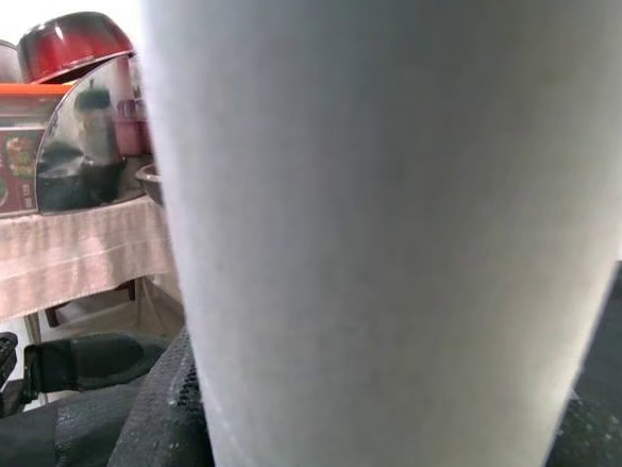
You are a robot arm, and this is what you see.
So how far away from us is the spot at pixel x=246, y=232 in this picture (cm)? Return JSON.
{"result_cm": 5.0}
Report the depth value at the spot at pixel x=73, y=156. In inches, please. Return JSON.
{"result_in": 29.2}
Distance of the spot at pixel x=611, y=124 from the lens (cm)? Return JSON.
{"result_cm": 4.4}
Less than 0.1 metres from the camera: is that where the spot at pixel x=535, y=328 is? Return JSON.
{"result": true}
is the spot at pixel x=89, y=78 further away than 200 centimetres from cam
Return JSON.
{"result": false}
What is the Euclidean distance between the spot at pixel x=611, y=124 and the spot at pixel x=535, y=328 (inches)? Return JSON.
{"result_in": 1.0}
